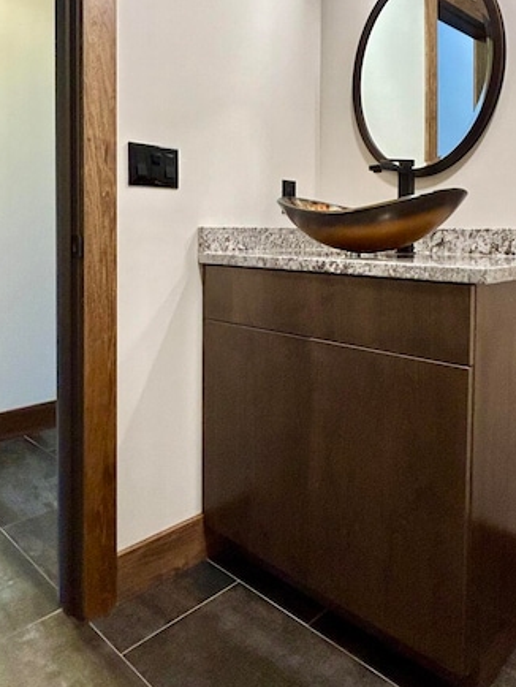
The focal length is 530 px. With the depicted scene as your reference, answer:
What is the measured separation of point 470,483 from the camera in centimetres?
105

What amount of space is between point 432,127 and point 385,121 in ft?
0.61

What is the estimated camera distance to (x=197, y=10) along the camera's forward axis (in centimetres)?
137

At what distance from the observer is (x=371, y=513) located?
121 cm

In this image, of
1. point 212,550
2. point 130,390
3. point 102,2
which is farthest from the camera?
point 212,550

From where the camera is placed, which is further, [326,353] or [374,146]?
[374,146]

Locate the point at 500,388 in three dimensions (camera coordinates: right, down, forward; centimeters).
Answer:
(50, 8, 112)

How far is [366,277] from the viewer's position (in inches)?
43.7

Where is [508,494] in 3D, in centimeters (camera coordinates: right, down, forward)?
(55, 31, 123)

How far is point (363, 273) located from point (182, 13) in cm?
91

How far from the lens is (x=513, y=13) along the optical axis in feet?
4.36

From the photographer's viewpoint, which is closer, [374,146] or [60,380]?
[60,380]

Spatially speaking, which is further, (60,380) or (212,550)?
(212,550)

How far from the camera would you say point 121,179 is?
1.30 m

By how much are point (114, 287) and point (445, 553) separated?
0.93m

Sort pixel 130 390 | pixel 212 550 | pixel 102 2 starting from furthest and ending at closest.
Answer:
pixel 212 550 > pixel 130 390 > pixel 102 2

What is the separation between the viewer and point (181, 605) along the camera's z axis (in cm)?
149

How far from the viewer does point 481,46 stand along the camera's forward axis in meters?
1.39

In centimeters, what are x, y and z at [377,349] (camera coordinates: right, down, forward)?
(25, 0, 113)

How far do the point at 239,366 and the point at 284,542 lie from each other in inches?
17.5

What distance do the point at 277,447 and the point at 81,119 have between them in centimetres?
93

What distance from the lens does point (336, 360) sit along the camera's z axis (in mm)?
1211

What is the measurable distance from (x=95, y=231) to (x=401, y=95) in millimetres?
1077
